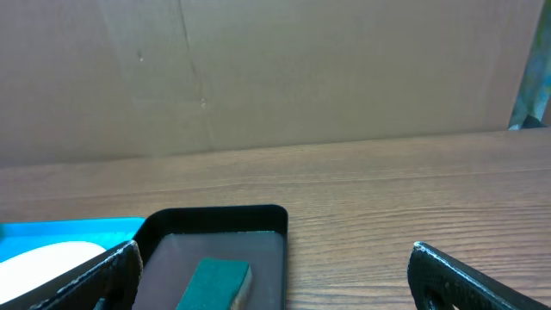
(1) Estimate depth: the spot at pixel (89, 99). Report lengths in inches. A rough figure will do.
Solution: 24
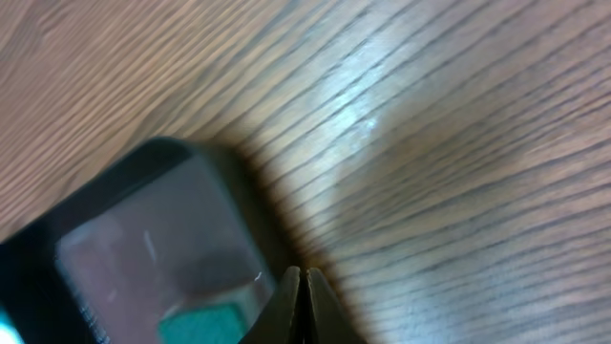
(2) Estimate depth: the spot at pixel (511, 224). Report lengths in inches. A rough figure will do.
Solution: 6
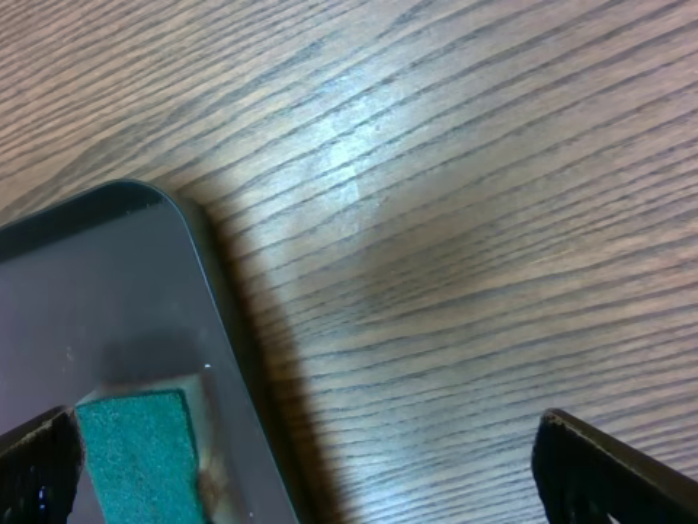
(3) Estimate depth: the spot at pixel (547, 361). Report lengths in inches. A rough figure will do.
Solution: 8
